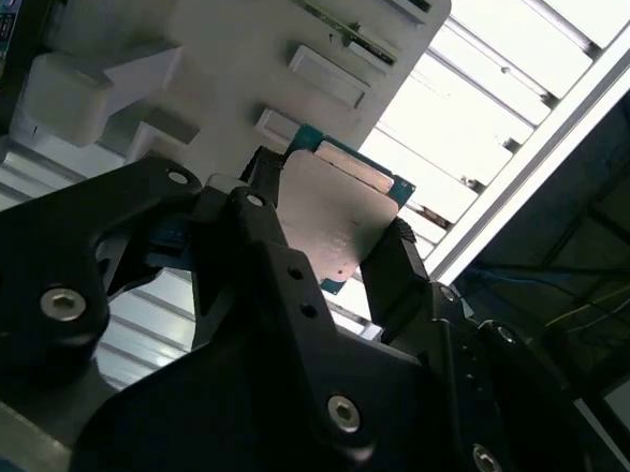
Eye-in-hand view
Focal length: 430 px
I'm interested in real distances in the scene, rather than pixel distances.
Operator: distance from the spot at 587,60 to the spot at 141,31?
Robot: approximately 309 millimetres
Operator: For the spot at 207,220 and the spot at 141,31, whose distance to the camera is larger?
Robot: the spot at 141,31
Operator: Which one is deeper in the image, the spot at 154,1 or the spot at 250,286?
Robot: the spot at 154,1
